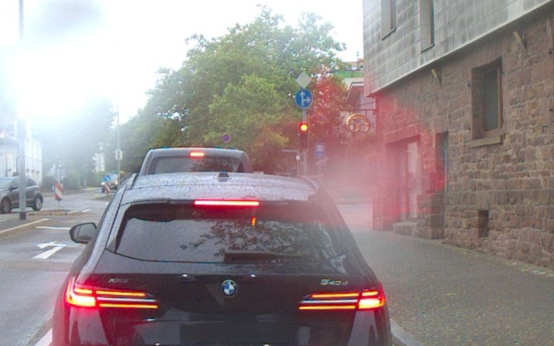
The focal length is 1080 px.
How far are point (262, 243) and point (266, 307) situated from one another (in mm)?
297

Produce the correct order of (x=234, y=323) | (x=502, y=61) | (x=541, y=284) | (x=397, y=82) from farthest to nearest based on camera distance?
(x=397, y=82) > (x=502, y=61) > (x=541, y=284) > (x=234, y=323)

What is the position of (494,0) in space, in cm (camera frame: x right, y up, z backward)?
(344, 261, -1722)

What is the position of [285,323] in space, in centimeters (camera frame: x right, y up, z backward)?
(4, -70, -530)

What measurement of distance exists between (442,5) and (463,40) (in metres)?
1.55

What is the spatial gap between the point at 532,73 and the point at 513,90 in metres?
0.91

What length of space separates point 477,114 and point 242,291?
47.8ft

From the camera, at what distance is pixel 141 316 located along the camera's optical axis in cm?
522

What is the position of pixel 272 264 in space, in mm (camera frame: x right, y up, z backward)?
(-26, -434, -5333)

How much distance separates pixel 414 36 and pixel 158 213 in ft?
57.8

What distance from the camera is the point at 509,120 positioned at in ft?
57.2

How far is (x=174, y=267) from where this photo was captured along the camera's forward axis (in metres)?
5.31

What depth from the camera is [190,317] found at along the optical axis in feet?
17.3

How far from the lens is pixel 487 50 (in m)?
18.5

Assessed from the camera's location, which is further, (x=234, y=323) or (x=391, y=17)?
(x=391, y=17)

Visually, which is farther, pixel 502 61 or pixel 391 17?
pixel 391 17

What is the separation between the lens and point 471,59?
1948 cm

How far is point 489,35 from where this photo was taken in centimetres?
1817

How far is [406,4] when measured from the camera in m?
22.8

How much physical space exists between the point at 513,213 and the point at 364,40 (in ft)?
36.4

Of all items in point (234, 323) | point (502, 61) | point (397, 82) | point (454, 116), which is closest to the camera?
point (234, 323)

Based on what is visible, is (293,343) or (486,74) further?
(486,74)

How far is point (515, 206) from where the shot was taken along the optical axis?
16.9 m
